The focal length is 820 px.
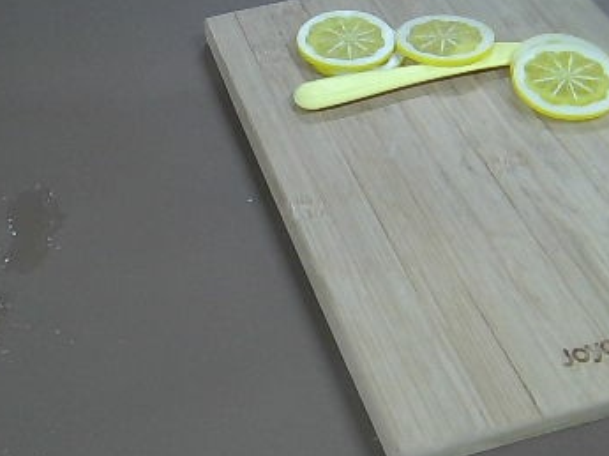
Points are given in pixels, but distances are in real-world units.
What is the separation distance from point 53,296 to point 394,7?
29.1cm

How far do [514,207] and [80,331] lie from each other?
0.744 feet

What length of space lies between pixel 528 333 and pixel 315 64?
0.21 metres

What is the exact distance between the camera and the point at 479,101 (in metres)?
0.48

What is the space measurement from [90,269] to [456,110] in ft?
0.73

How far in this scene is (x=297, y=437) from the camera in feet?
1.17

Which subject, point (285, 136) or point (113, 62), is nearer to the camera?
point (285, 136)

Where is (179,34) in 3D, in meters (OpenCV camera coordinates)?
(-0.086, -0.132, 0.558)

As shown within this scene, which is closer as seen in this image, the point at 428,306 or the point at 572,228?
the point at 428,306

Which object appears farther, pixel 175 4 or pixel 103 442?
pixel 175 4

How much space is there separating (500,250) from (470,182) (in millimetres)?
47

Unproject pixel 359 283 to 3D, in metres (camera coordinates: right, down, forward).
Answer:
(0.026, 0.027, 0.394)

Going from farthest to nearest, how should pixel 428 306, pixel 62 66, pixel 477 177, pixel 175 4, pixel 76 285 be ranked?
pixel 175 4
pixel 62 66
pixel 477 177
pixel 76 285
pixel 428 306

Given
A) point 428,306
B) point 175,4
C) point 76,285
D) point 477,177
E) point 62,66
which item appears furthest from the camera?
point 175,4

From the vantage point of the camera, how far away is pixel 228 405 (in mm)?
366

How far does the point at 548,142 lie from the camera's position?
461 mm

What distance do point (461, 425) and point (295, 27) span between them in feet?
0.95

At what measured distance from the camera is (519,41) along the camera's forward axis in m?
0.52

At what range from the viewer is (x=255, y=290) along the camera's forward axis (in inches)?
16.20

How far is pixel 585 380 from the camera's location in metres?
0.36

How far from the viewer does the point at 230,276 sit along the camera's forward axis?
1.369ft

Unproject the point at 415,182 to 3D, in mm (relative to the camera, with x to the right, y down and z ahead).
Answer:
(57, -23, 440)

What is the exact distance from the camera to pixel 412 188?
1.434 ft
